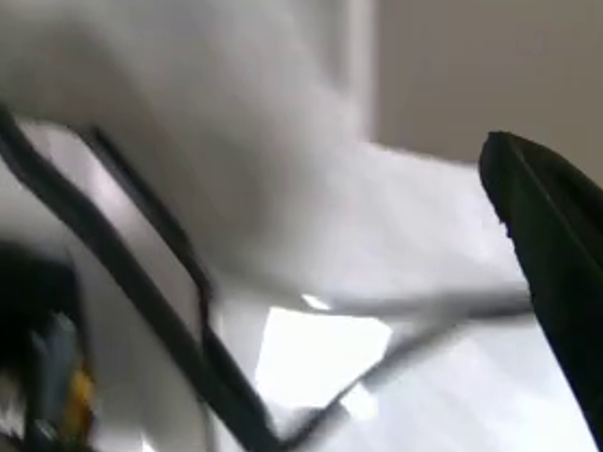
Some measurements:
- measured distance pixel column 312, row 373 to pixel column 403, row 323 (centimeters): 12.0
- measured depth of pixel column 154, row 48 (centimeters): 73.8
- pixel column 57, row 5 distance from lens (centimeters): 71.8
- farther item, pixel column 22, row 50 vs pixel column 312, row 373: pixel column 312, row 373
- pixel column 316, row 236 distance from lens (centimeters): 81.6
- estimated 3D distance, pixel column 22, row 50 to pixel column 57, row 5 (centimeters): 6.3
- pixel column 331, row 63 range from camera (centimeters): 76.4
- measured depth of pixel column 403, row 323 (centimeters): 85.8
